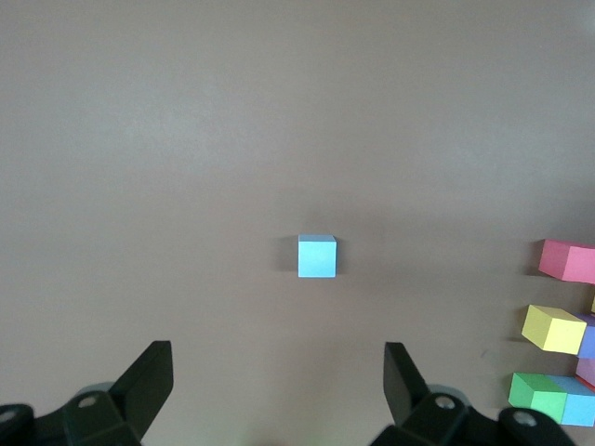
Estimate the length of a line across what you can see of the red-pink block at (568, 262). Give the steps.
Actual size: about 6.5 cm
Endpoints: (566, 281), (571, 243)
Size in pixels = sqrt((571 - 566)^2 + (281 - 243)^2) = 38 px
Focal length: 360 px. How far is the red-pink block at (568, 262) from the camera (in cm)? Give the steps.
Depth = focal length * actual size / size in pixels = 360 * 6.5 / 38 = 61.6 cm
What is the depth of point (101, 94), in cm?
58.7
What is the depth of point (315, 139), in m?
0.608
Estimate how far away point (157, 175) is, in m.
0.610
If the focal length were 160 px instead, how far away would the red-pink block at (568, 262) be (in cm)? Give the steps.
Depth = focal length * actual size / size in pixels = 160 * 6.5 / 38 = 27.4 cm
